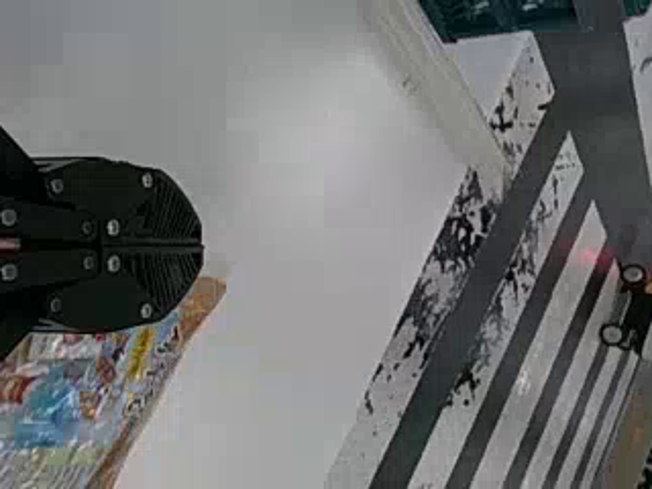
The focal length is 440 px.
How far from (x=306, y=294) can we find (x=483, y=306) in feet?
6.633

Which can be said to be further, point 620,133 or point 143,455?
point 620,133

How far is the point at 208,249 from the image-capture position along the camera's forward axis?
0.300 meters

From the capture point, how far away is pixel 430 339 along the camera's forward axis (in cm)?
193.4

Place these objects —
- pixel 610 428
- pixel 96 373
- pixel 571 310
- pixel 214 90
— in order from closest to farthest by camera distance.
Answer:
1. pixel 96 373
2. pixel 214 90
3. pixel 571 310
4. pixel 610 428

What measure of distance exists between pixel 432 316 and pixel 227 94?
1.751 metres

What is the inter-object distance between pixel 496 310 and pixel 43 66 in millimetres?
2353

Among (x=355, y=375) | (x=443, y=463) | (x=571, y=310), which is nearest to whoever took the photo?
(x=355, y=375)

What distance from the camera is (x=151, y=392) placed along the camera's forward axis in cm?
24.9

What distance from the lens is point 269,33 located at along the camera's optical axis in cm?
29.4

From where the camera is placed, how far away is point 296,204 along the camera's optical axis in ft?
1.111

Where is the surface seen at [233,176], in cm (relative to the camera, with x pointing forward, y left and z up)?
(29.9, 6.2, 4.6)

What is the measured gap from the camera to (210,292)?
0.974 ft

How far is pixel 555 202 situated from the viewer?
97.89 inches

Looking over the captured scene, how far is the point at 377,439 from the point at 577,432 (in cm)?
310.3

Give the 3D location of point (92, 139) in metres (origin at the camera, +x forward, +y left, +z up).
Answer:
(0.240, 0.125, 0.057)

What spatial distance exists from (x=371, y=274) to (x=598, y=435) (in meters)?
5.326

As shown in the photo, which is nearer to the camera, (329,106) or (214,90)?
(214,90)

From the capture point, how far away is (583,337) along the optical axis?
11.253 ft

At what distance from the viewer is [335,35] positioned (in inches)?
12.94

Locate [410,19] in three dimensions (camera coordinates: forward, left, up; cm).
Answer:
(33.2, -6.4, 17.1)

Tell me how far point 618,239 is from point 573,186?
124.0 cm

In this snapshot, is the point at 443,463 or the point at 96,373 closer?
the point at 96,373
